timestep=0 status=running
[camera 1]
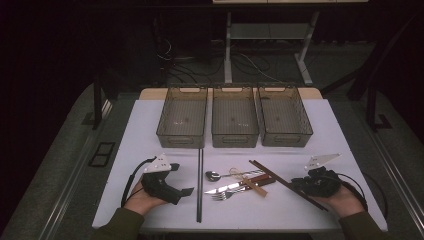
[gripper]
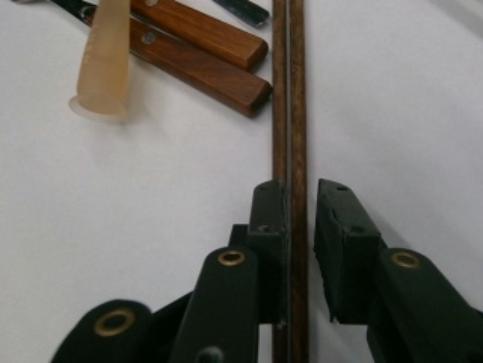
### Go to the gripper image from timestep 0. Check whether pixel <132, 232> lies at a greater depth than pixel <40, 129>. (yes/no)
no

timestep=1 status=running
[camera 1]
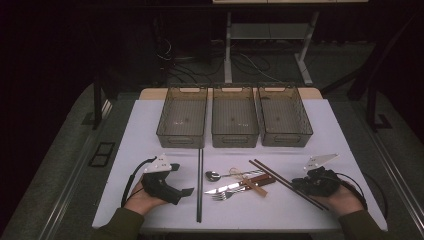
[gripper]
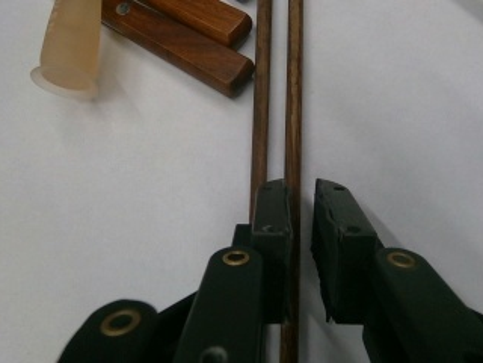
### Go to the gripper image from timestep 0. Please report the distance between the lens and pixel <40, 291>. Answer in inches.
~5 inches

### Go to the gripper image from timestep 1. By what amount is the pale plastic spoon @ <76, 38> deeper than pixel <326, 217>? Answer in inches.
~2 inches

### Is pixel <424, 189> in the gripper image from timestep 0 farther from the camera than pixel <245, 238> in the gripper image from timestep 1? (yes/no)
yes

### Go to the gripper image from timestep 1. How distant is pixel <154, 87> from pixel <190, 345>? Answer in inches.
~4 inches

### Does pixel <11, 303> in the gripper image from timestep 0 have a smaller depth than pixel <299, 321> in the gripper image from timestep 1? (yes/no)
no

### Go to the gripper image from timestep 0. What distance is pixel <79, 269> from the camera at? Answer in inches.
~5 inches

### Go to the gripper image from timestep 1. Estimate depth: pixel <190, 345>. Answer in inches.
~2 inches

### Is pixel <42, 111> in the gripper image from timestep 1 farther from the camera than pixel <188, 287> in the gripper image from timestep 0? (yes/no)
yes

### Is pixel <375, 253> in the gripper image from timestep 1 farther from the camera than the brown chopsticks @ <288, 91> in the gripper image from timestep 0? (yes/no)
no

